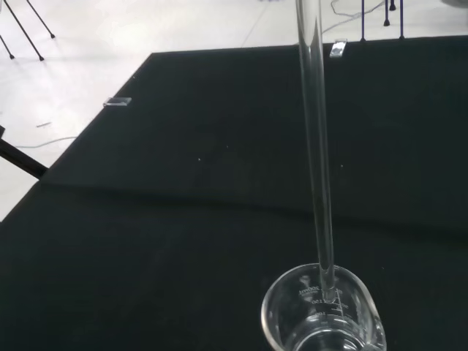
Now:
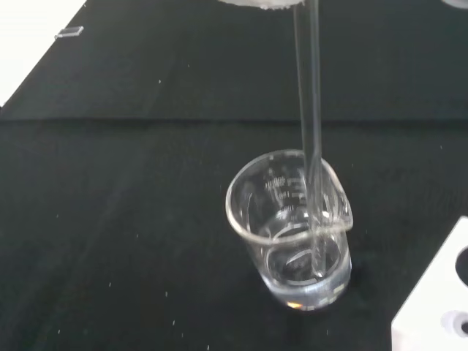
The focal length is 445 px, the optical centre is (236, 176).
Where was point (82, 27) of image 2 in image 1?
[130, 98]
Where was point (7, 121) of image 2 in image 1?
[52, 184]
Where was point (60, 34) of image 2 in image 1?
[108, 103]
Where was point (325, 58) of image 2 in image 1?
[359, 154]
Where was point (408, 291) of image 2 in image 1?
out of view
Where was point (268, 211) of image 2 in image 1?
[299, 315]
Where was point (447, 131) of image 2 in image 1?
out of view
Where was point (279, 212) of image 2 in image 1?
[310, 316]
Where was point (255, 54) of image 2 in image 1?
[291, 142]
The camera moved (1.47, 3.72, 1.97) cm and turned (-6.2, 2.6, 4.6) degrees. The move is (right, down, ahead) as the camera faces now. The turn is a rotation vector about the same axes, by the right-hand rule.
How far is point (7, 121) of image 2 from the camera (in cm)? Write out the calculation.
In image 1: (52, 184)
Lens distortion: small
Corrected for the turn = (52, 184) rotated by (6.2, -2.6, -4.6) degrees = (27, 151)
Parallax in y = 151 − 121 = 30 px
Pixels from centre = 151 − 176 = -25 px
Depth = (focal length × move down − pixels from centre × move ahead) / parallax = (445 × 3.72 − (-25) × 1.97) / 30 = (1655.4 − (-49.25)) / 30 = 1704.65 / 30 = 56.8 cm
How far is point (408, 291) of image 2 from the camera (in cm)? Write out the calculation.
In image 1: out of view, so can't triangulate
Depth ≈ 30.6 cm
